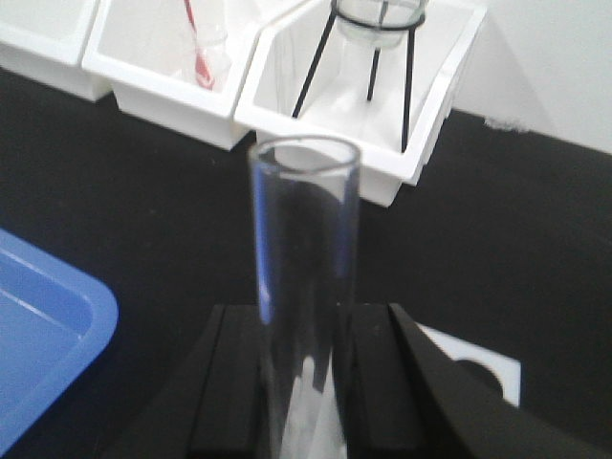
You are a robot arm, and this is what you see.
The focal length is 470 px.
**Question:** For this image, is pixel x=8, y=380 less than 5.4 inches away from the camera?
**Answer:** no

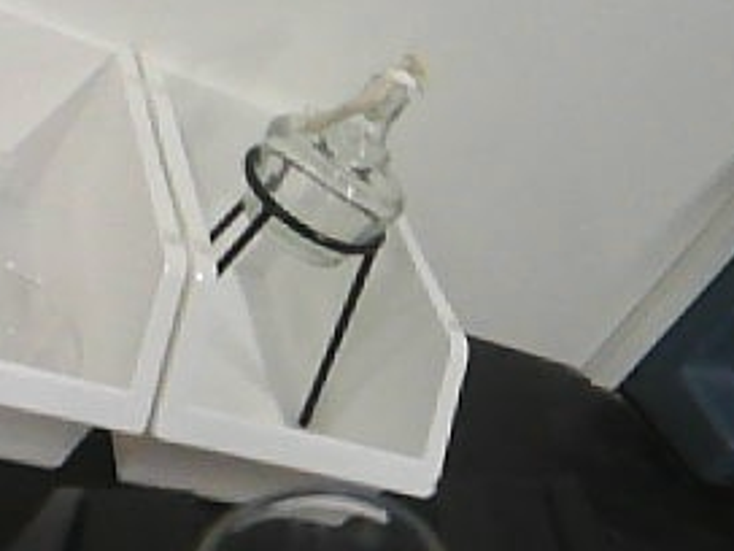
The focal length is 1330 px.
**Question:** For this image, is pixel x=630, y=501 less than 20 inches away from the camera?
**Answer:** no

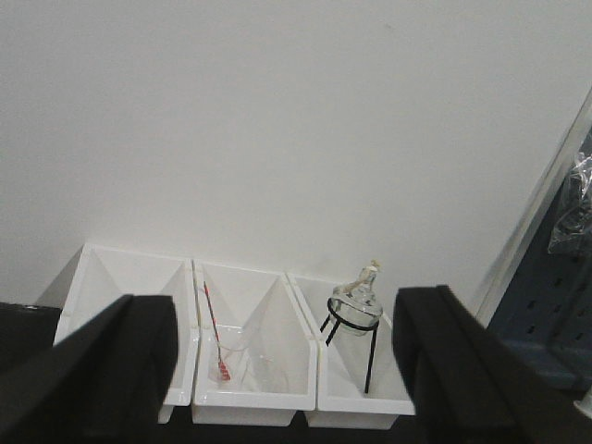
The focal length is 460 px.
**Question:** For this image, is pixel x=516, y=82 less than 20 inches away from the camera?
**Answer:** no

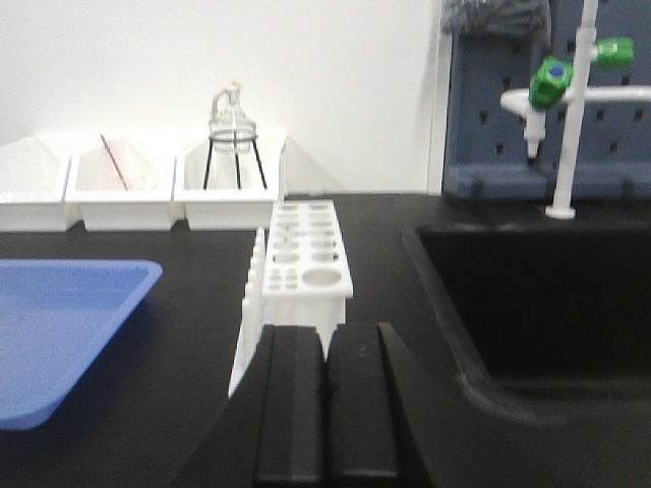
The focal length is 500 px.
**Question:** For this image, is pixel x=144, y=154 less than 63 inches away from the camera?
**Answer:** yes

